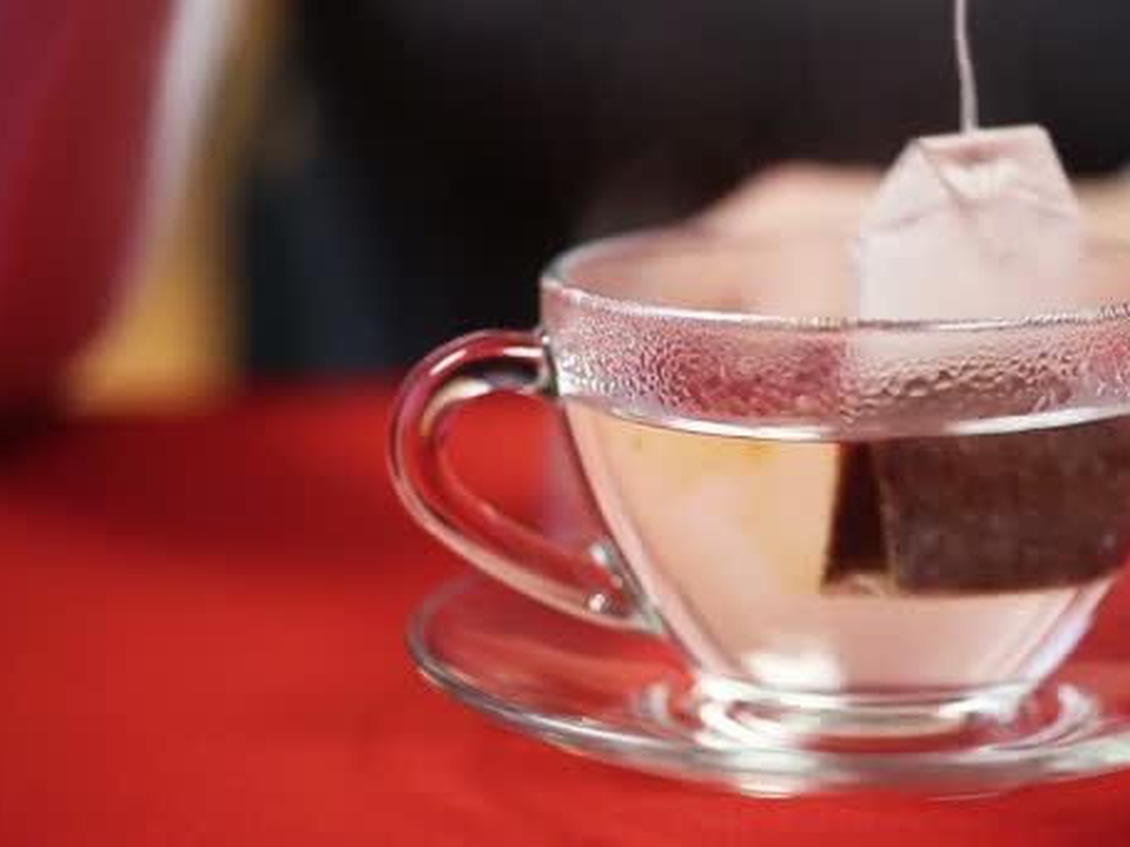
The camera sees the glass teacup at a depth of 0.419 m.
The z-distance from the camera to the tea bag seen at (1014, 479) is 0.421 m.
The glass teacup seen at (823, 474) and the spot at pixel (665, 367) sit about 0.028 m from each other.
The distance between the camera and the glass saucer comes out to 0.424 m.
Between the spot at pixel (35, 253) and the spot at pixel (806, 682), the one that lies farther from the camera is the spot at pixel (35, 253).
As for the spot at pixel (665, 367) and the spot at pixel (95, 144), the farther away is the spot at pixel (95, 144).
